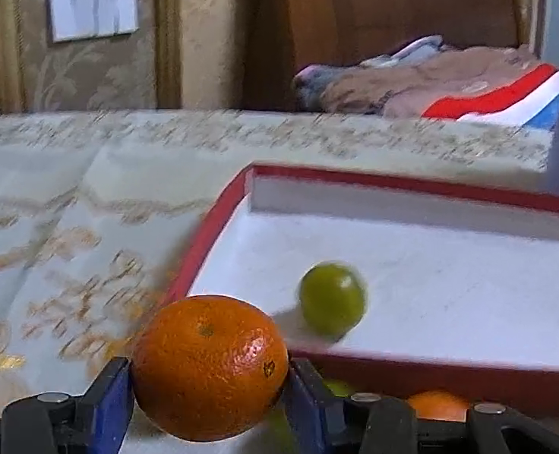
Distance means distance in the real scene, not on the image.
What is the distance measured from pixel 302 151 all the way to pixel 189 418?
1.378 feet

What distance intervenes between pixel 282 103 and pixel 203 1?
283 millimetres

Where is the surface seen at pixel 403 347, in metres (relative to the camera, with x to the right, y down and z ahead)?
(0.063, 0.059, 0.276)

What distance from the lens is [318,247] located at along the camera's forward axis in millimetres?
361

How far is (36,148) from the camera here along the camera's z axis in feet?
1.650

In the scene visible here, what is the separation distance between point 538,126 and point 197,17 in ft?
2.995

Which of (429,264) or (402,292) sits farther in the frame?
(429,264)

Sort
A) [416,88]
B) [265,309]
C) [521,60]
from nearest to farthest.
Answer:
1. [265,309]
2. [416,88]
3. [521,60]

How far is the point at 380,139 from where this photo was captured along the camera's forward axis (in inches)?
23.06

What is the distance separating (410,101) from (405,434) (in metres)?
1.084

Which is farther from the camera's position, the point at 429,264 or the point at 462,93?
the point at 462,93

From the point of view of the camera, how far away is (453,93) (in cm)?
121.0

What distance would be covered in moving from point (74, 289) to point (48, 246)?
1.93 inches

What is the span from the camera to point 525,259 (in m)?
0.362

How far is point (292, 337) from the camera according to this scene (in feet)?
0.906

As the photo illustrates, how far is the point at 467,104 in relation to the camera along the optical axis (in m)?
1.187

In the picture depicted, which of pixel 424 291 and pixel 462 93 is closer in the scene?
pixel 424 291

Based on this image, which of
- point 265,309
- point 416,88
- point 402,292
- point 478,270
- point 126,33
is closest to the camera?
point 265,309

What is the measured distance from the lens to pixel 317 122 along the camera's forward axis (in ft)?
2.061

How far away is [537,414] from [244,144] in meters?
0.382

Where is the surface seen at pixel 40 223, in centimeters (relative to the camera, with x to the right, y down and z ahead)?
(-16.4, -0.3, 36.9)

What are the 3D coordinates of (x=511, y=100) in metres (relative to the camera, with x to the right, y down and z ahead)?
(0.611, -0.326, 1.373)

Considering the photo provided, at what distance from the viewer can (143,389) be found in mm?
136
